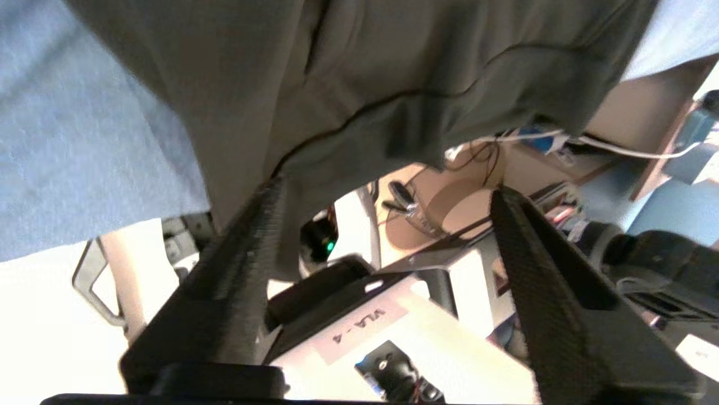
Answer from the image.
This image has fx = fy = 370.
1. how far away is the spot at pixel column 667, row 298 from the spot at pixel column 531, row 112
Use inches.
9.9 in
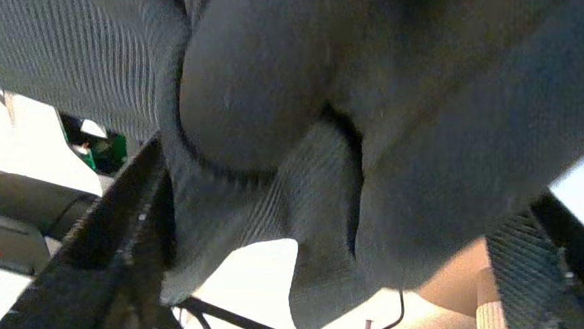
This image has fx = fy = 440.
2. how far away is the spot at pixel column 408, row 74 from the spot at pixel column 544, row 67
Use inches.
1.0 in
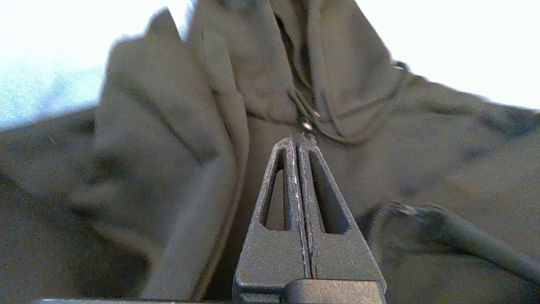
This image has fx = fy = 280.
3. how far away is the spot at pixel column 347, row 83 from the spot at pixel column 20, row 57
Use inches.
12.5 in
